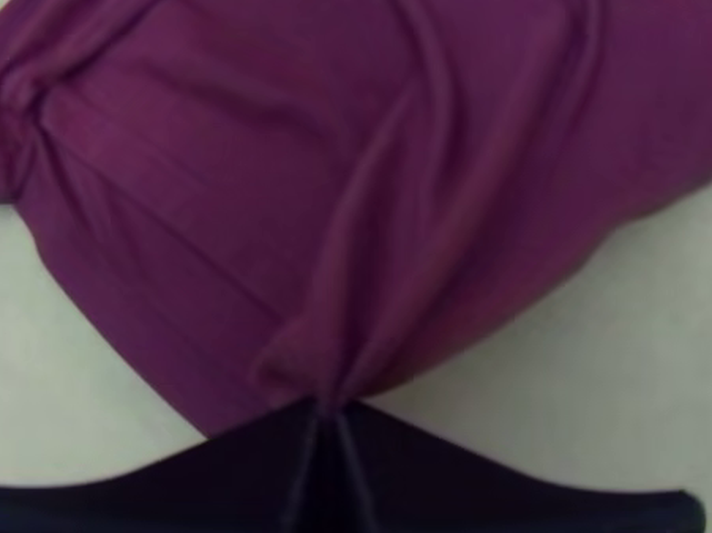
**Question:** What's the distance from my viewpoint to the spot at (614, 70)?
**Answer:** 198 millimeters.

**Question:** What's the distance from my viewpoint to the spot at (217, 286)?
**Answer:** 193 millimeters.

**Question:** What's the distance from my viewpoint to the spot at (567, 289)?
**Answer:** 186 millimeters.

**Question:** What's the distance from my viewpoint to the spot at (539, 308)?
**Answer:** 185 millimeters.

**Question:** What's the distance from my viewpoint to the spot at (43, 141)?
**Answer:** 211 millimeters.

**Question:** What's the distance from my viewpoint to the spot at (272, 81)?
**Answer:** 205 millimeters.

